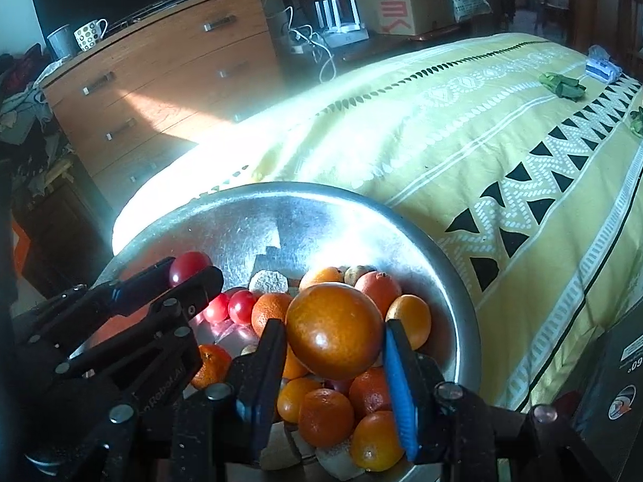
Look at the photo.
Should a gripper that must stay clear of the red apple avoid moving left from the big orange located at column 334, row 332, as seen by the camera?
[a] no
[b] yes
b
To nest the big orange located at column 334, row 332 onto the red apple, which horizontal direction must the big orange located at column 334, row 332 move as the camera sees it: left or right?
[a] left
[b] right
a
